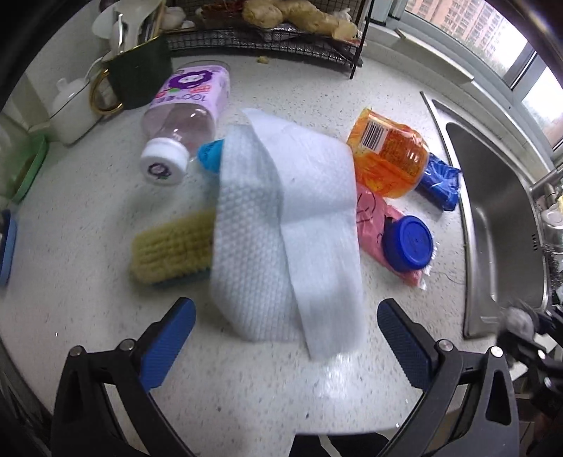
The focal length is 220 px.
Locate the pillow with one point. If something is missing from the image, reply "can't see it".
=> can't see it
How far into the scene is the pink plastic wrapper, counting from the camera? Don't use digits. If something is missing from the image, reply "can't see it".
=> sixteen centimetres
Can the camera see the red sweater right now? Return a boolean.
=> false
Where in the image can you see the yellow-bristled scrub brush? If something is missing from the image, reply "can't see it".
=> <172, 246>
camera to the point at <128, 199> distance pls
Don't use digits.
=> sixteen centimetres
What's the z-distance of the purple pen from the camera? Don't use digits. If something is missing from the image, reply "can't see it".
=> can't see it
